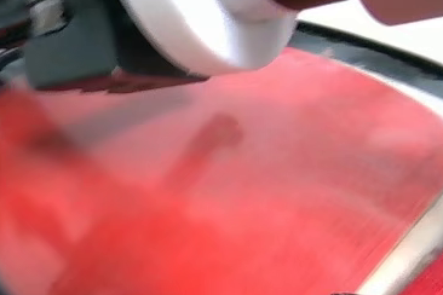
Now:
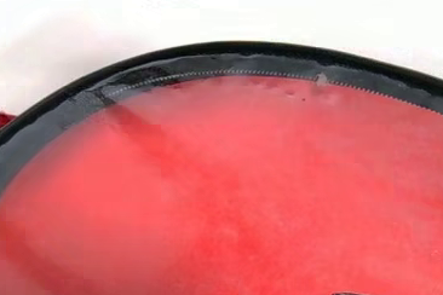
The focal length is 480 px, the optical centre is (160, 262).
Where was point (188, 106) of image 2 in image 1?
hidden
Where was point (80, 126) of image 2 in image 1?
hidden
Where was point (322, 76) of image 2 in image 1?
[342, 43]
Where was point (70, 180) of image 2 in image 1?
hidden
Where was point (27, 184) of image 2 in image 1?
hidden
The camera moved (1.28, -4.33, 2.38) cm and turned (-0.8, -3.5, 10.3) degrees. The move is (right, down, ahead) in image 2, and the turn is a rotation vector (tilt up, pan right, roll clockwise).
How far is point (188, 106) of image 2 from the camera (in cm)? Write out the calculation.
Match in image 1: hidden, so can't triangulate
Depth ~ 17.6 cm
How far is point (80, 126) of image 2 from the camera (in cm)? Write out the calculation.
Match in image 1: hidden, so can't triangulate
Depth ~ 17.3 cm
